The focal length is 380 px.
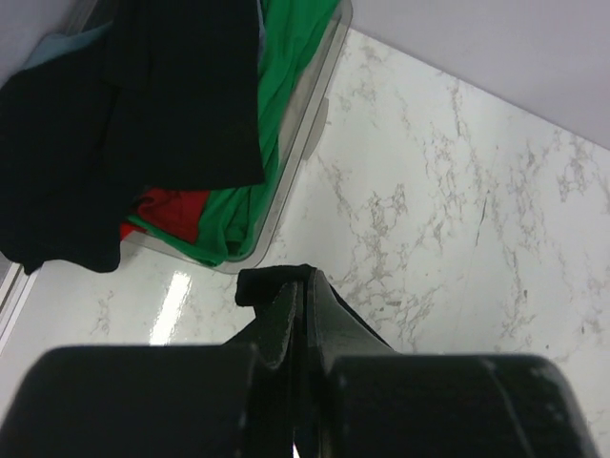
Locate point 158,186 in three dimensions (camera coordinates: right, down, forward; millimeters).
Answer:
(-182, -53, 448)

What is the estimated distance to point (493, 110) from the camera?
65.3 cm

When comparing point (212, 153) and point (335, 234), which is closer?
point (212, 153)

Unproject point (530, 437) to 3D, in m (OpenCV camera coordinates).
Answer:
(0.017, 0.016, 0.029)

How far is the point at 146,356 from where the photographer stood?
0.110 feet

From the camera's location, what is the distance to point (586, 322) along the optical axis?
64.2cm

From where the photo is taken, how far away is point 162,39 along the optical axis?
0.42 meters

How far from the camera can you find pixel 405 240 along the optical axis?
0.58 m

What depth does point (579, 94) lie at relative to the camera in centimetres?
59.8

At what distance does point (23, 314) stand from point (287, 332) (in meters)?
0.52

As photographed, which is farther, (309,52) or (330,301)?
(309,52)

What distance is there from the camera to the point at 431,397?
3.1 cm

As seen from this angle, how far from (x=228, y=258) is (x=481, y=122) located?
19.33 inches

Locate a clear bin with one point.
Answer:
(303, 134)

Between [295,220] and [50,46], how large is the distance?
0.35 metres

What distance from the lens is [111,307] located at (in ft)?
1.58

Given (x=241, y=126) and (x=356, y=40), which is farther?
(x=356, y=40)

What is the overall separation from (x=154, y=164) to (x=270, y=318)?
40.7 cm
